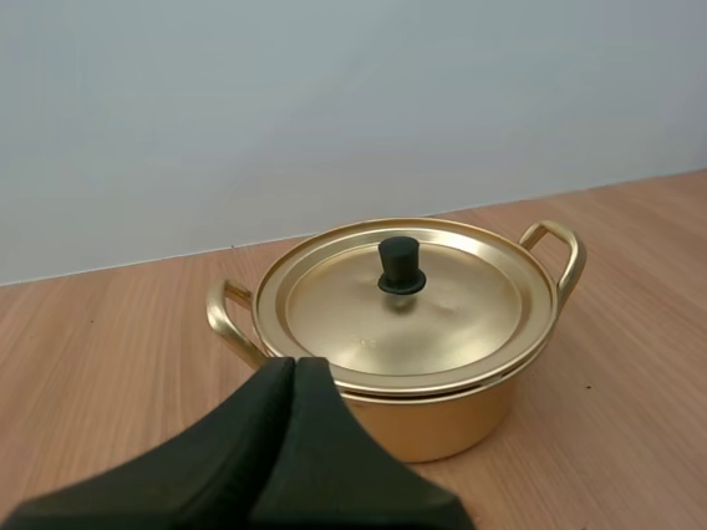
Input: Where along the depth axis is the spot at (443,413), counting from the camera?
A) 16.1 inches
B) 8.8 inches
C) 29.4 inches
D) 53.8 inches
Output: B)
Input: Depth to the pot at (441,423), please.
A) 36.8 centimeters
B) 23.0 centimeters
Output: B)
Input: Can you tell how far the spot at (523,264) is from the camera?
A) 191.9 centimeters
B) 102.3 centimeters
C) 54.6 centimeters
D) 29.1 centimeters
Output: D)
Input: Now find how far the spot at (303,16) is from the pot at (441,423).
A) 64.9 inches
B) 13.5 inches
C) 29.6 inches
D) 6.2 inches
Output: B)
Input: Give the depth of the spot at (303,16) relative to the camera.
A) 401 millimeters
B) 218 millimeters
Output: A)
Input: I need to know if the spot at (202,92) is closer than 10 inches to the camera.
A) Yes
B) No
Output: B)
